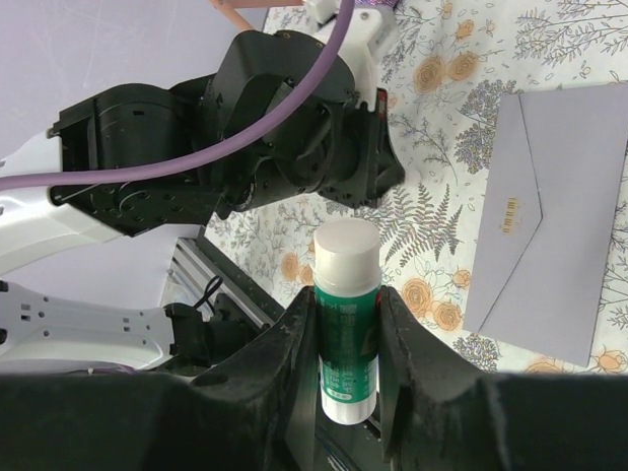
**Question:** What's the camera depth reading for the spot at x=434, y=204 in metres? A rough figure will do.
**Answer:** 0.44 m

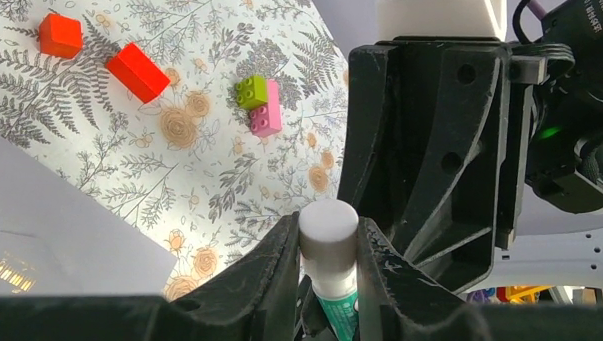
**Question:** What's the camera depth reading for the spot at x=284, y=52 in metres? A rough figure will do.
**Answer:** 0.62 m

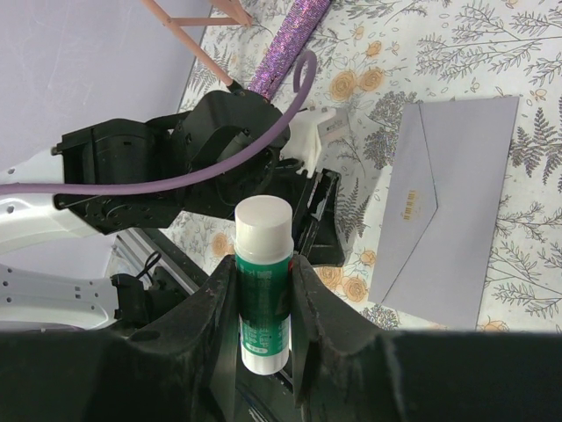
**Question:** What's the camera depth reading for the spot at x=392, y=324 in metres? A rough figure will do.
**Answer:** 0.40 m

